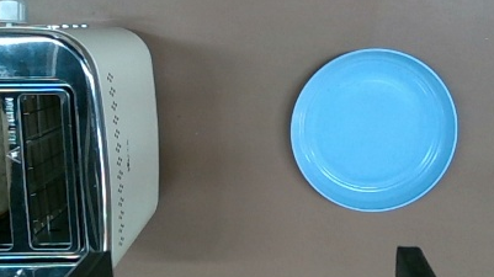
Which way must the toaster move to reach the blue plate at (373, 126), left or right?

Right

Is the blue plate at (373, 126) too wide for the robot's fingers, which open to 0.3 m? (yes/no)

No

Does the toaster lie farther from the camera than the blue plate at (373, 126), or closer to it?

Closer

